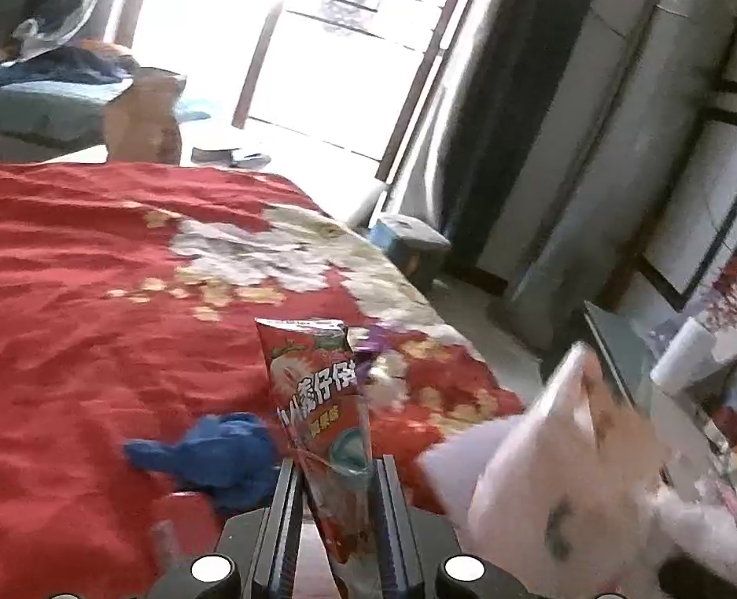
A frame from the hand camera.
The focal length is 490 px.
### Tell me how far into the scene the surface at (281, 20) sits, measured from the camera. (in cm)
216 centimeters

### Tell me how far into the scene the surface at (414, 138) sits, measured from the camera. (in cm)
217 centimeters

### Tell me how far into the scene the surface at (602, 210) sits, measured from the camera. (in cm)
174 centimeters

